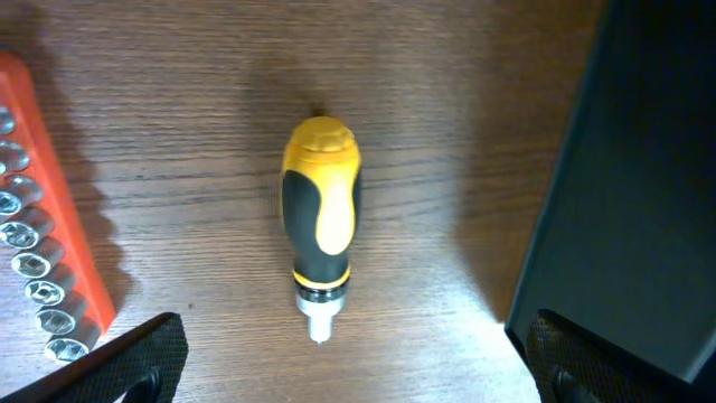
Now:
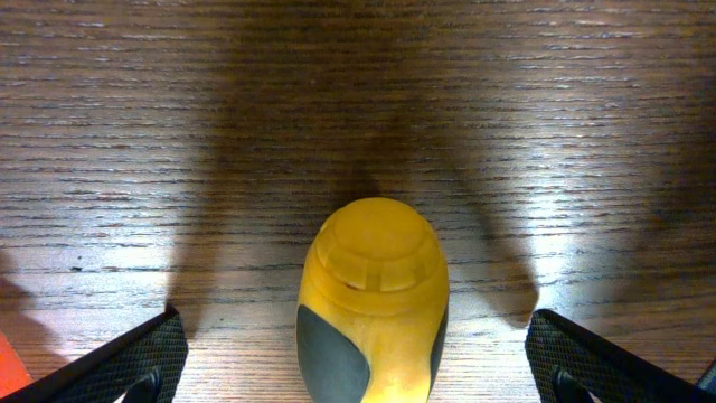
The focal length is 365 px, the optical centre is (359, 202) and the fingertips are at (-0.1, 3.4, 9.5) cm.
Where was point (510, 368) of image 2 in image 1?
[414, 245]
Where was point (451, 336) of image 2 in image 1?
[374, 220]
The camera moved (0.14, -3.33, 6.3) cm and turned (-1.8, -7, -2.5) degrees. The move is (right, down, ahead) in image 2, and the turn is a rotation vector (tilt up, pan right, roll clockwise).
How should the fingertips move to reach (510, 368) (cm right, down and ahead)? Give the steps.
In image 1: (414, 245)
Lens distortion: small
Corrected for the turn = (414, 245) rotated by (1.8, 7, 2.5) degrees = (459, 238)
Shift in y = 238 - 368 = -130 px
Pixels from centre = 238 - 202 = 36 px
Depth = (focal length * move down - pixels from centre * move ahead) / shift = (365 * (-3.33) - 36 * 6.3) / (-130) = (-1215.45 - 226.8) / (-130) = -1442.25 / (-130) = 11.1 cm
Right of the camera = (x - centre x) * depth / focal length = (510 - 359) * 11.1 / 365 = 4.6 cm
Down from the camera = (y - centre y) * depth / focal length = (368 - 202) * 11.1 / 365 = 5.0 cm
Offset = (right, down, depth) - fingertips = (4.6, 5.0, 11.1) - (-0.1, 3.4, 9.5) = (4.7, 1.6, 1.6) cm
Would the fingertips close on that exact spot? no
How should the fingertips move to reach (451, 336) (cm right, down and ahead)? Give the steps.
In image 1: (374, 220)
Lens distortion: small
Corrected for the turn = (374, 220) rotated by (1.8, 7, 2.5) degrees = (419, 210)
Shift in y = 210 - 336 = -126 px
Pixels from centre = 210 - 202 = 8 px
Depth = (focal length * move down - pixels from centre * move ahead) / shift = (365 * (-3.33) - 8 * 6.3) / (-126) = (-1215.45 - 50.4) / (-126) = -1265.85 / (-126) = 10.0 cm
Right of the camera = (x - centre x) * depth / focal length = (451 - 359) * 10.0 / 365 = 2.5 cm
Down from the camera = (y - centre y) * depth / focal length = (336 - 202) * 10.0 / 365 = 3.7 cm
Offset = (right, down, depth) - fingertips = (2.5, 3.7, 10.0) - (-0.1, 3.4, 9.5) = (2.6, 0.3, 0.5) cm
Would the fingertips close on that exact spot? maybe
